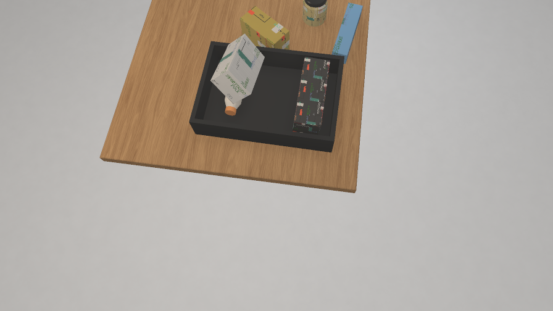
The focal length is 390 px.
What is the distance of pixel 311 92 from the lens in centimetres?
102.0

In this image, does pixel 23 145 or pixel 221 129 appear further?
pixel 23 145

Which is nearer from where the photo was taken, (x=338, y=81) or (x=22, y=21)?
(x=338, y=81)

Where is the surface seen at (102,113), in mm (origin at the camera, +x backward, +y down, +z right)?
(-2038, -218, -897)

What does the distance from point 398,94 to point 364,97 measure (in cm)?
17.4

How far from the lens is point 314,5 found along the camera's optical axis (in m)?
1.138

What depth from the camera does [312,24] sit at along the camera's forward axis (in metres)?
1.207

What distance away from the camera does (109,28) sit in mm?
2240

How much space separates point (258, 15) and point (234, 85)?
11.05 inches

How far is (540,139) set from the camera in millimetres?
1894

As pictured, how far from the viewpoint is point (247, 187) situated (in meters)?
1.859

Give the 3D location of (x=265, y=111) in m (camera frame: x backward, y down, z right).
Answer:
(-1.115, -0.123, -0.032)

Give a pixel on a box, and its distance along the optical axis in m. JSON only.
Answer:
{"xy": [238, 69], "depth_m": 0.992}

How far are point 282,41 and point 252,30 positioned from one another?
3.60 inches

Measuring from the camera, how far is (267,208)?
1818 mm

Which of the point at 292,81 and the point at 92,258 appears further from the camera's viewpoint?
the point at 92,258

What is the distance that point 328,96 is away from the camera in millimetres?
1126

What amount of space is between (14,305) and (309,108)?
1.595m
